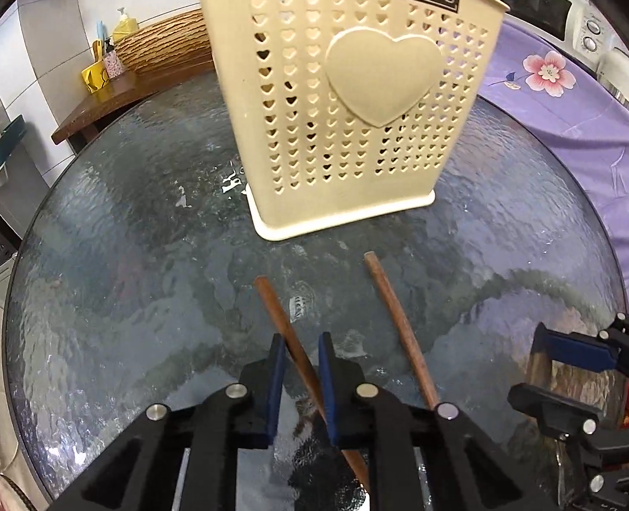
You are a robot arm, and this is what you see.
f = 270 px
A string stretched from the cream holder at (347, 112) to the surface at (134, 93) would measure 64.2 cm.
The camera sees the surface at (421, 258) at a depth of 15.9 cm.
Between the surface at (306, 406) and the surface at (351, 236), the object deeper in the scene is the surface at (351, 236).
The surface at (272, 424) appears at a camera distance of 6.7 cm.
The nearer to the camera, of the surface at (134, 93) and the cream holder at (347, 112), is the cream holder at (347, 112).
